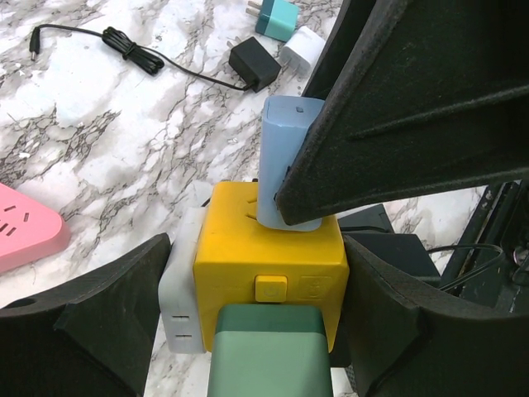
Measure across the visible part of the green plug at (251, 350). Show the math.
Real size ≈ 4.0 cm
Endpoints: (212, 350), (326, 350)
Size in the image = 326 - 212 = 114 px
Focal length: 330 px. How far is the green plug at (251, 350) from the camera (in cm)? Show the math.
Depth = focal length × real size / size in the image = 330 × 4.0 / 114 = 11.6 cm
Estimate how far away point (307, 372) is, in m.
0.11
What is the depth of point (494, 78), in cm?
8.6
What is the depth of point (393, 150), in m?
0.10
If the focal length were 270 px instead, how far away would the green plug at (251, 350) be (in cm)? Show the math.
Depth = focal length × real size / size in the image = 270 × 4.0 / 114 = 9.5 cm
